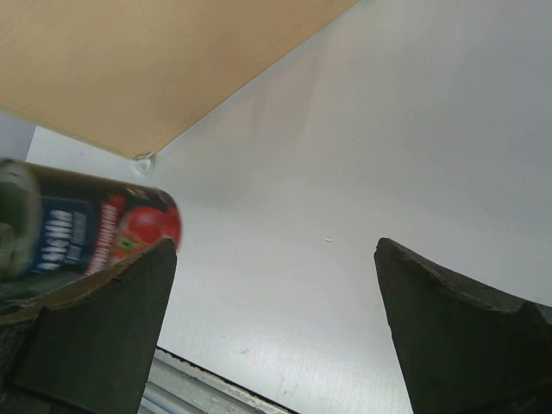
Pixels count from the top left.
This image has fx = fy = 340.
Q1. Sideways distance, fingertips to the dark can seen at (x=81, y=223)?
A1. 11.3 centimeters left

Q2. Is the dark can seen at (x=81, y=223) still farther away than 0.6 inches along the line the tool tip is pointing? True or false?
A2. true

